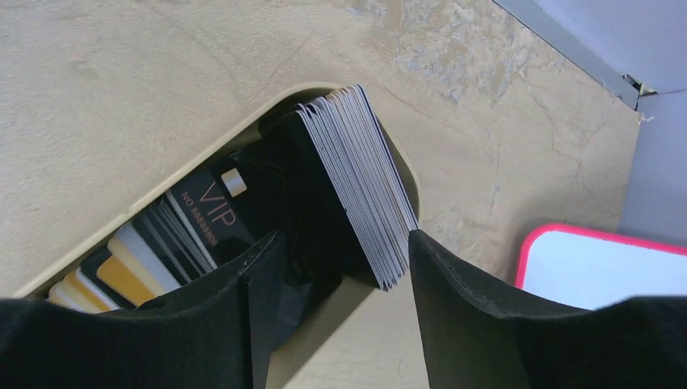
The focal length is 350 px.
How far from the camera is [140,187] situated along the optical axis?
159 millimetres

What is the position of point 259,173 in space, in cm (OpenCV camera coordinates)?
(-4.2, -1.3, 16.3)

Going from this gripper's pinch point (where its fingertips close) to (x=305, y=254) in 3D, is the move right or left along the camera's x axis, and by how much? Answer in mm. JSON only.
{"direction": "left", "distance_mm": 21}

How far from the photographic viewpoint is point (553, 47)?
0.296m

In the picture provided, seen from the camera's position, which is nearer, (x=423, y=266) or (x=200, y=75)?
(x=423, y=266)

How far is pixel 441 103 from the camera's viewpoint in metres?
0.240

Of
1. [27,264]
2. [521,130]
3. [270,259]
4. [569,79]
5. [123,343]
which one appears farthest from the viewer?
[569,79]

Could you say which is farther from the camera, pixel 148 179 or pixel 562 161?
pixel 562 161

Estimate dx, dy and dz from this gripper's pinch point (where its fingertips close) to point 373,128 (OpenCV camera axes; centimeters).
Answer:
(1.2, -4.7, 0.5)

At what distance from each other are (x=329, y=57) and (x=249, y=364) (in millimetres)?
162

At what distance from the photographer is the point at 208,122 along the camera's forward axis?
0.170 meters

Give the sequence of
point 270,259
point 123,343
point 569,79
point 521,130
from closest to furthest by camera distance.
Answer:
1. point 123,343
2. point 270,259
3. point 521,130
4. point 569,79

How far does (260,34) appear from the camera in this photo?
0.178 meters

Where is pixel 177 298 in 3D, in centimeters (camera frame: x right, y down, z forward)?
(-3.8, 2.2, 7.7)

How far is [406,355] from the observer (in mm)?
245

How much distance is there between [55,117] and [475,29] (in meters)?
0.250

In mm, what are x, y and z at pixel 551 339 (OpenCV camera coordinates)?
(27, 19, 47)

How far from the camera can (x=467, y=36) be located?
24.5 centimetres

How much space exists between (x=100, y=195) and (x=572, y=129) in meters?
0.357

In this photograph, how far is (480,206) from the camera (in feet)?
0.875

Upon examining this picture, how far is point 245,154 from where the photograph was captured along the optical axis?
0.531ft

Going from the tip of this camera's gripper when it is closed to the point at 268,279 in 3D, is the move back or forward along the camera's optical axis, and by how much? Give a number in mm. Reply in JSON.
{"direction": "back", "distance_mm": 33}

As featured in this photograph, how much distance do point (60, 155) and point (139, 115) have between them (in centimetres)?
3.5

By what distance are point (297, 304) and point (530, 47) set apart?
0.865ft

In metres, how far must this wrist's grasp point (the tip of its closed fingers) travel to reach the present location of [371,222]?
0.014

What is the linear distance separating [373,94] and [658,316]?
19.6cm
